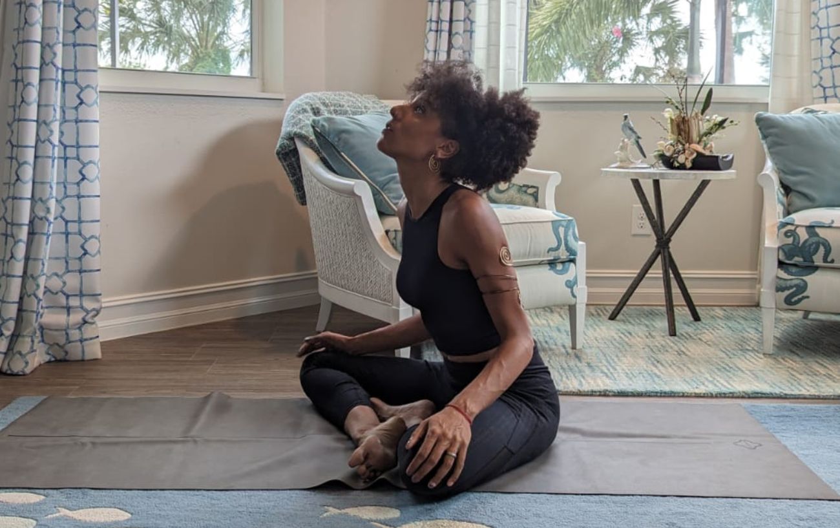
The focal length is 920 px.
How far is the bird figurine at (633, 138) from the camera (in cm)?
356.2
